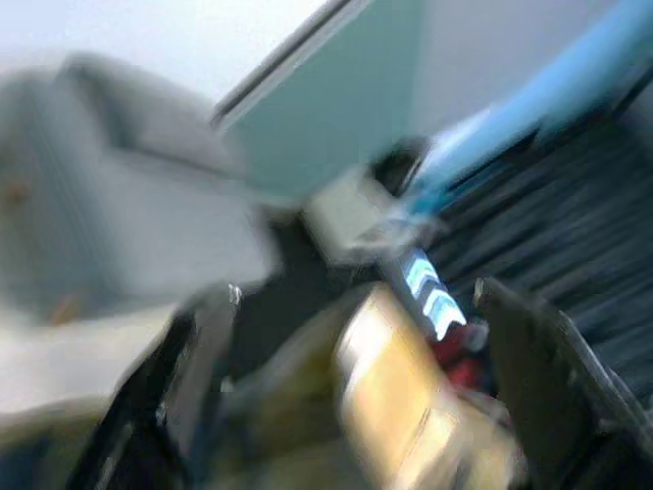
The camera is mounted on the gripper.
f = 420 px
Find the distance between point 51,49 and the camera. In cm, please. Answer in a sentence.
Answer:
In this image, the depth of point 51,49 is roughly 84 cm.
If I'm looking through this camera, how far away is point 38,264 (cm)? Answer in a sentence.
Answer:
In camera coordinates, point 38,264 has a depth of 90 cm.
How far away does point 184,356 sit from the point where this was shot (cm)? Answer in a sentence.
Answer:
From the viewpoint of this photo, point 184,356 is 8 cm away.
Find the distance between point 102,114 and the camera. In cm, please. Answer in a sentence.
Answer:
In this image, the depth of point 102,114 is roughly 85 cm.
From the camera, how far is point 203,16 (cm)? Answer in a sentence.
Answer:
The camera is separated from point 203,16 by 95 cm.
Camera-to-point 294,39 range (cm)? Answer in a sentence.
Answer:
From where the picture was taken, point 294,39 is about 119 cm away.
Checking: how far is point 122,148 from my camera right now (cm)? Answer in a sentence.
Answer:
Looking through the camera, point 122,148 is about 84 cm away.
